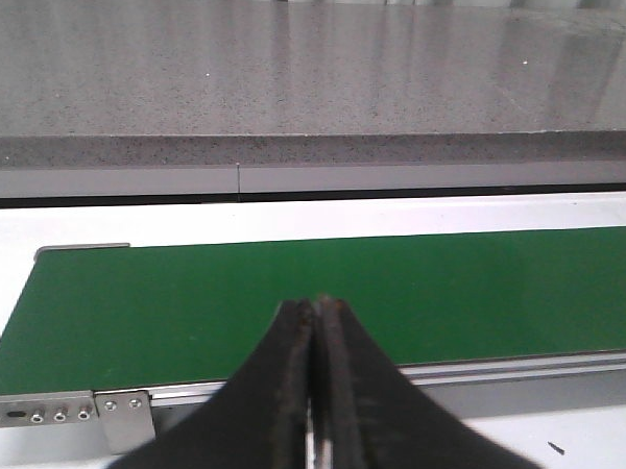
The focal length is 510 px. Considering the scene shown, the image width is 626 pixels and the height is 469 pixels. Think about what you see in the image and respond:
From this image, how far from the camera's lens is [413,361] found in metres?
0.374

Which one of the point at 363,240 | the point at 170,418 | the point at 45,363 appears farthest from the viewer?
the point at 363,240

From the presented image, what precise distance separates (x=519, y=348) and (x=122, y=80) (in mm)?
596

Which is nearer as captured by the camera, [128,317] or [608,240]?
[128,317]

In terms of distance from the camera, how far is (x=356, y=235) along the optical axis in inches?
23.64

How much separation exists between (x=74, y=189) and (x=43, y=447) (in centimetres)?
32.5

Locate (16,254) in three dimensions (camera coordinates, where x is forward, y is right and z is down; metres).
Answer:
(0.546, -0.314, 0.021)

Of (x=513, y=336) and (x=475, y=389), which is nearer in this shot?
(x=513, y=336)

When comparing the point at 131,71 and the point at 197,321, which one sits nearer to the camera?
the point at 197,321

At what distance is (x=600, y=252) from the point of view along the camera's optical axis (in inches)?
18.83

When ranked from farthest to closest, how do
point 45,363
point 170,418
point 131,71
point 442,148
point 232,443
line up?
point 131,71 > point 442,148 > point 170,418 > point 45,363 > point 232,443

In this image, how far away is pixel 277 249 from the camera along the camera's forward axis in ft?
1.530

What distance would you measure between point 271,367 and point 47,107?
64.1 centimetres

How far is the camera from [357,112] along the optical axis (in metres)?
0.649

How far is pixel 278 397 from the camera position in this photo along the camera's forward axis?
3.03 inches

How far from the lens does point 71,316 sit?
1.292ft

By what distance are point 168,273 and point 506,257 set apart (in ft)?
0.987

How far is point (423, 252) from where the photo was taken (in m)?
0.471

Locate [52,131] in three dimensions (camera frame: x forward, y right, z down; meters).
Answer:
(0.570, -0.290, -0.115)

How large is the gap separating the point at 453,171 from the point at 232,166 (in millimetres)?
278

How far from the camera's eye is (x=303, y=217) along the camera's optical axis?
2.048 feet

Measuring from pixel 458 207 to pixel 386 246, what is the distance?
21.8 centimetres

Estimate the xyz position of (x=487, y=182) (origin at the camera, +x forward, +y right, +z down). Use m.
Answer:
(0.664, 0.226, -0.067)
